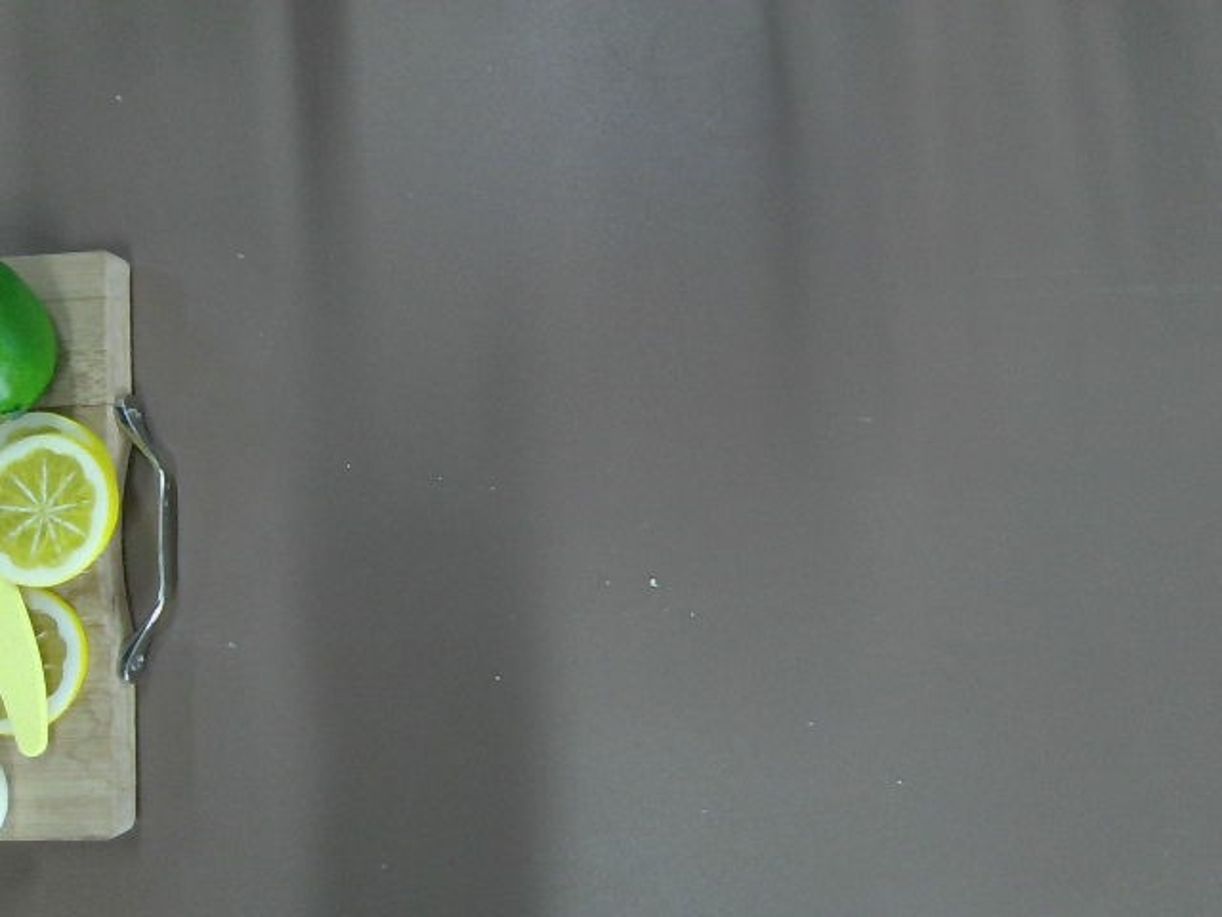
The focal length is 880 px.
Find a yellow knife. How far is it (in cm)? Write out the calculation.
Position in the image: (23, 686)
Opposite edges: (23, 602), (23, 753)
Apparent span = 753 - 602 = 151 px
Physical span ≈ 6.0 cm
Distance from the camera = focal length · physical span / apparent span = 880 · 6.0 / 151 = 35.0 cm
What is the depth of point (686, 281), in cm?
36.7
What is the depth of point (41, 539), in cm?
34.2
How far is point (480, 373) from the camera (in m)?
0.37
